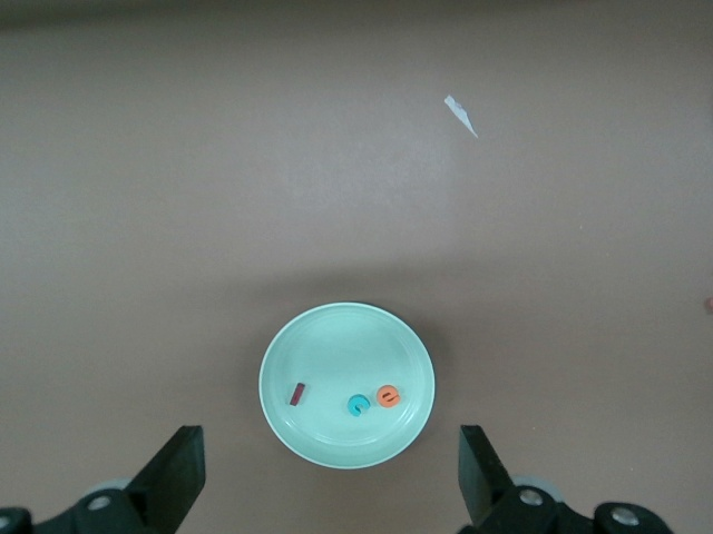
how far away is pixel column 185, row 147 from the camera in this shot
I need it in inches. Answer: Relative to the camera, pixel column 185, row 147 sits at a depth of 18.6 in.
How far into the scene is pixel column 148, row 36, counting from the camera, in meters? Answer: From the viewpoint of this photo, pixel column 148, row 36 is 0.457 m away.
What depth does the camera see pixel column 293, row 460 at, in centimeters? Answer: Relative to the camera, pixel column 293, row 460 sits at a depth of 52.0 cm.
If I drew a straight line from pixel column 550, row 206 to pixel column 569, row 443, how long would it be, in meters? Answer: Between pixel column 550, row 206 and pixel column 569, row 443, the distance is 0.286 m.
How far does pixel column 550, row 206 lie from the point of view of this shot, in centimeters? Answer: In camera coordinates, pixel column 550, row 206 has a depth of 48.1 cm.
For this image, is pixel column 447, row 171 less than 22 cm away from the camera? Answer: No
